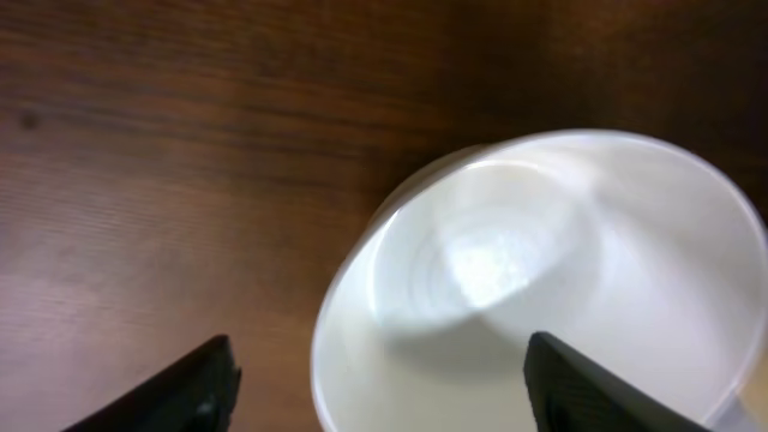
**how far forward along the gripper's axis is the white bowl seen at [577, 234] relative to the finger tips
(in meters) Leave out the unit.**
0.050

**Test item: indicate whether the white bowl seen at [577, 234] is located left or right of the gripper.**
right

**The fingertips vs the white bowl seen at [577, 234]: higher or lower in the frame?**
lower

